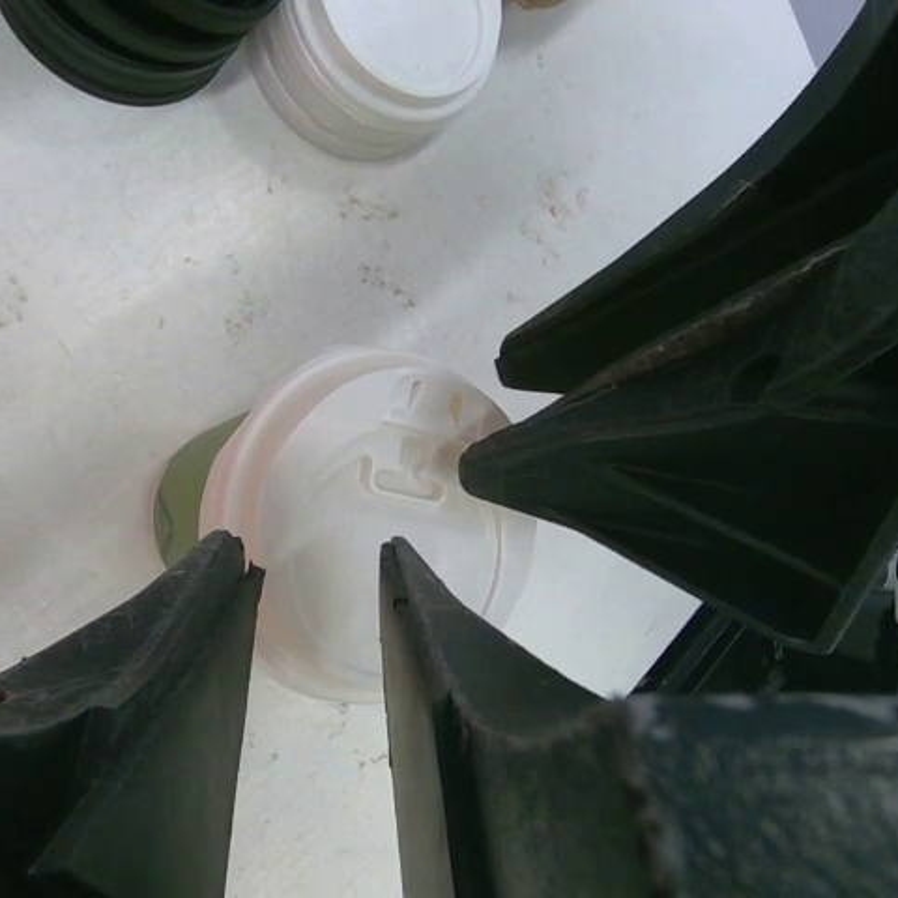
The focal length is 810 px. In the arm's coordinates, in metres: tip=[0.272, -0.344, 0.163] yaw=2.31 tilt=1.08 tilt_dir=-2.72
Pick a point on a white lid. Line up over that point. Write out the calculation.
White lid: at (333, 476)
Spot straight below the gripper: (109, 545)
Error right in the image ~ 0.016 m
Error up in the image ~ 0.016 m
Image right, in the arm's axes = (cos(yaw), sin(yaw)) = (cos(2.31), sin(2.31)) = (-0.674, 0.739)
Image up, in the arm's axes = (-sin(yaw), cos(yaw)) = (-0.739, -0.674)
Move = error right * image right + error up * image up = 0.016 * (-0.674, 0.739) + 0.016 * (-0.739, -0.674) = (-0.023, 0.001) m
New position = tip + move = (0.272, -0.344) + (-0.023, 0.001) = (0.249, -0.343) m
Length of the move = sqrt((-0.023)**2 + 0.001**2) = 0.023 m
Lined up before moving (within 0.02 m)? 0.023 >= 0.02, so no
